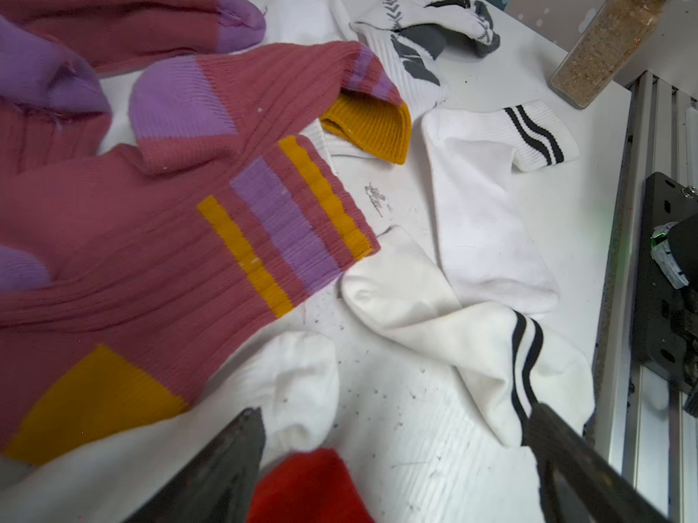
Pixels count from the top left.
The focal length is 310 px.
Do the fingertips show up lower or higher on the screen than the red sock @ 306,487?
The fingertips are higher in the image.
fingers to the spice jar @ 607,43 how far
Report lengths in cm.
It measures 36.5 centimetres.
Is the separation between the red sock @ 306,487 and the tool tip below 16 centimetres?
Yes.
